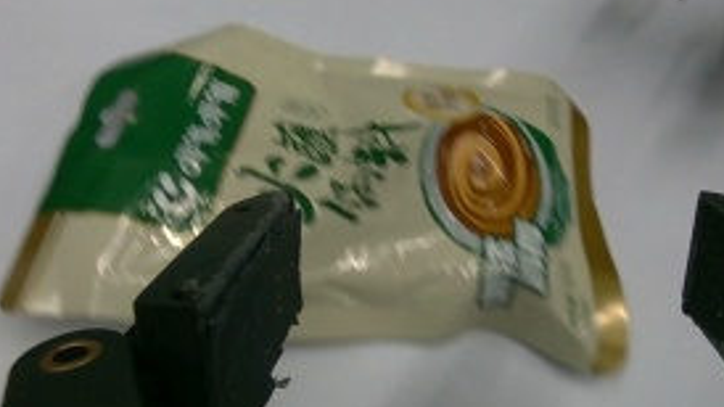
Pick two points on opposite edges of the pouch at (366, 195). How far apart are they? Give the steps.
Actual size ≈ 17.8 cm
Opposite edges: (60, 163), (599, 220)
Size in the image = √((599 − 60)² + (220 − 163)²) = 542 px
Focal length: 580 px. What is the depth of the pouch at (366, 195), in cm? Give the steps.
Distance from the camera = focal length × actual size ÷ size in the image = 580 × 17.8 ÷ 542 = 19.0 cm
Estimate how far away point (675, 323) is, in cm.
19.6
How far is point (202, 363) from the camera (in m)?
0.067
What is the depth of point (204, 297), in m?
0.068
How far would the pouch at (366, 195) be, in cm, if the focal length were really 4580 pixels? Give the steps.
Distance from the camera = focal length × actual size ÷ size in the image = 4580 × 17.8 ÷ 542 = 150.4 cm
